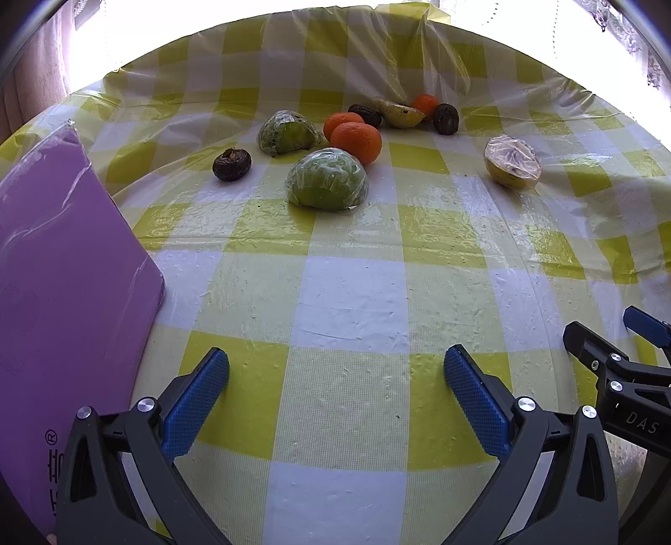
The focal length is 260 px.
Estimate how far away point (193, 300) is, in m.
0.135
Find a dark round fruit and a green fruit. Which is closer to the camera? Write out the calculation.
Dark round fruit: at (231, 165), depth: about 19.5 cm
Green fruit: at (329, 178), depth: about 15.9 cm
Compare the depths: 15.9 < 19.5
Closer to the camera: green fruit
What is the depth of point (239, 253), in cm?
15.6
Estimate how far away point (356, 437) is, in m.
0.095
